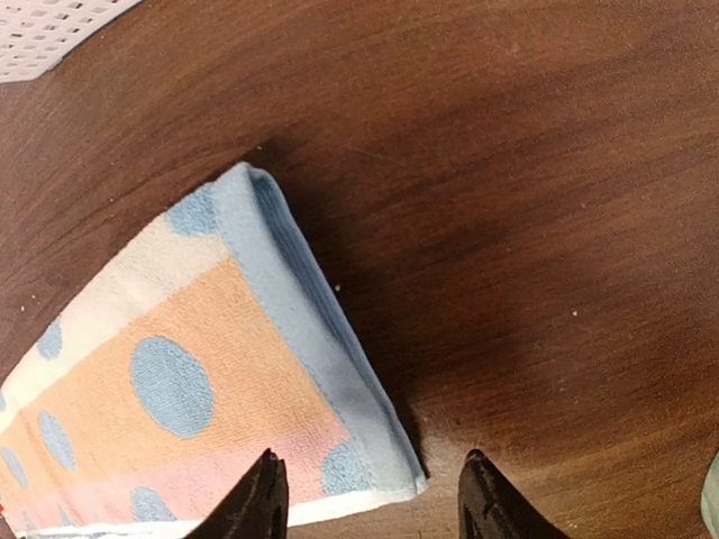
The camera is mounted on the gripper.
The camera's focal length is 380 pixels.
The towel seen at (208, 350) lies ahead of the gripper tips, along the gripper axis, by 0.04m.
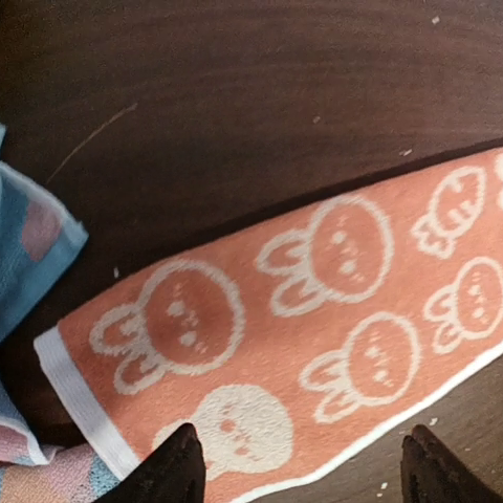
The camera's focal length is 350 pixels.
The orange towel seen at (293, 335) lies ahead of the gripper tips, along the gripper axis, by 0.07m.
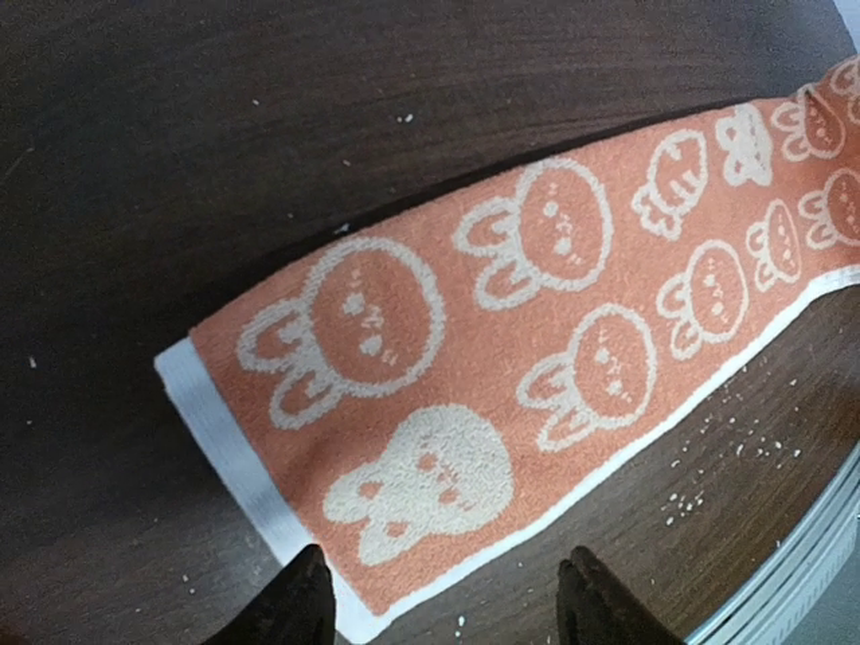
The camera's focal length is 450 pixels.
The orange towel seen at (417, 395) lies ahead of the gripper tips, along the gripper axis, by 0.06m.
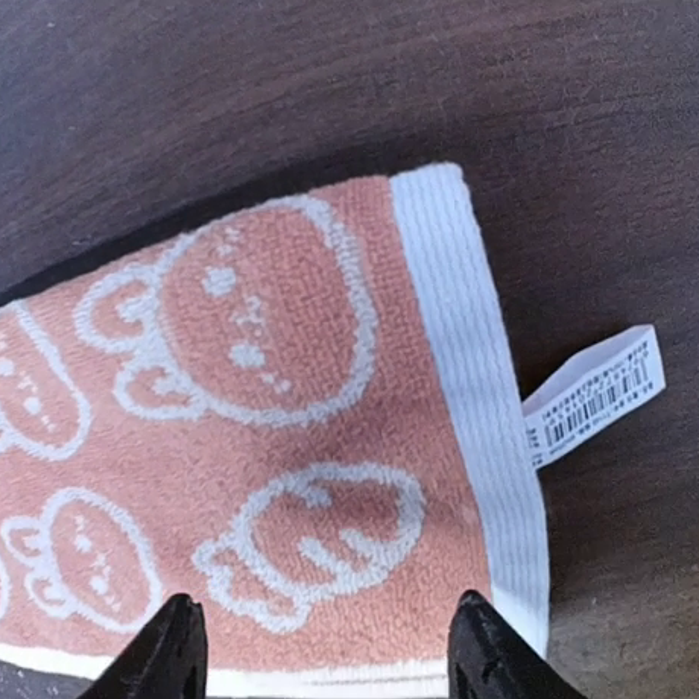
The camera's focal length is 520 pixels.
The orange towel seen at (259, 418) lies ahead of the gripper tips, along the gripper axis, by 0.03m.
